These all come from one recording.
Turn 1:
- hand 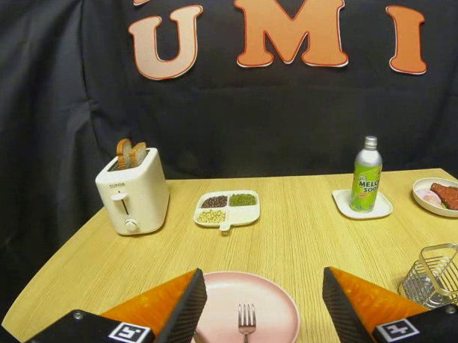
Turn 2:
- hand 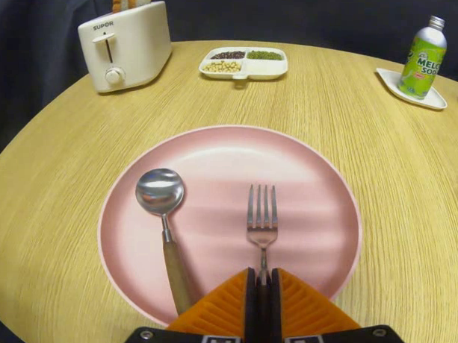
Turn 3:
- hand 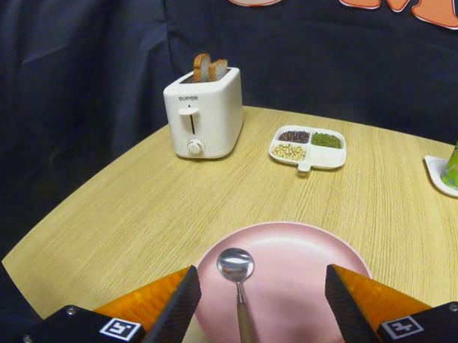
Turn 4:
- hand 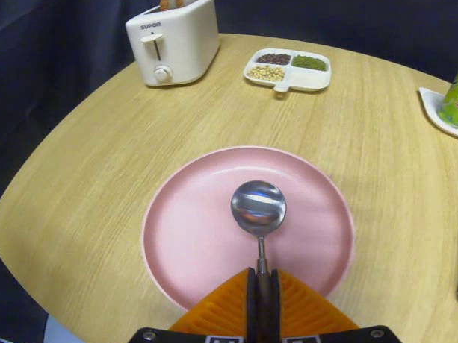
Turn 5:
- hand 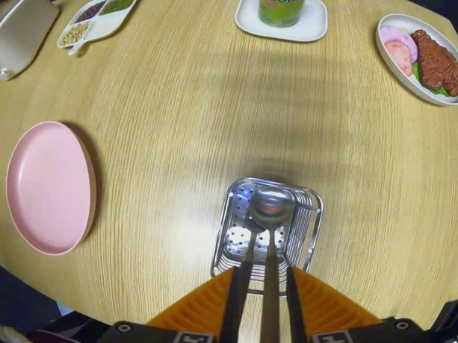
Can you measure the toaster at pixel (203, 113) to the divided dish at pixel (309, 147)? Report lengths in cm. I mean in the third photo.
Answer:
22 centimetres
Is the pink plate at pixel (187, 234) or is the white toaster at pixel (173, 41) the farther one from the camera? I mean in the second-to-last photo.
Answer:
The white toaster
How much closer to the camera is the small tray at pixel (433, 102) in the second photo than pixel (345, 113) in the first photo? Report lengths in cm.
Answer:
37 centimetres
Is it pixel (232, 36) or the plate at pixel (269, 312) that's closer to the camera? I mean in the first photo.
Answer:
The plate at pixel (269, 312)
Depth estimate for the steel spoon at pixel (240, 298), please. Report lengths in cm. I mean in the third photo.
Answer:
23 centimetres
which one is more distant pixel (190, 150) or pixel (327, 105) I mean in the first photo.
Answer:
Pixel (190, 150)
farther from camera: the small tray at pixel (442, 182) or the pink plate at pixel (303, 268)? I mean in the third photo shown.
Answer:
The small tray
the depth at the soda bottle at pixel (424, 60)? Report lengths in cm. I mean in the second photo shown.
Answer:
27 centimetres
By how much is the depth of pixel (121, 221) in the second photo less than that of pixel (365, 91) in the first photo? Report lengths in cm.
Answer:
47 centimetres
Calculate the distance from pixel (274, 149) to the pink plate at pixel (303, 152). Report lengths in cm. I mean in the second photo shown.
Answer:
3 centimetres
